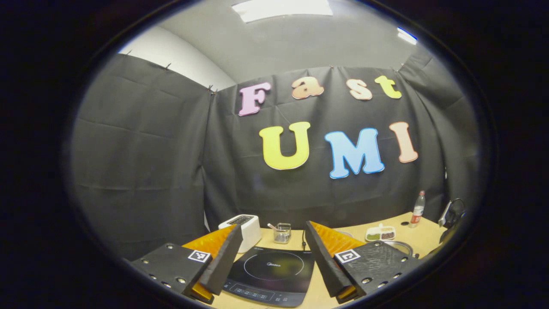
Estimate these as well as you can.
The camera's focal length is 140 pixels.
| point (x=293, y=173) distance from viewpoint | 85 cm. |
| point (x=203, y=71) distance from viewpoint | 152 cm. |
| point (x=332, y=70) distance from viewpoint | 92 cm. |
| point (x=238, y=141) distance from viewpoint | 99 cm. |
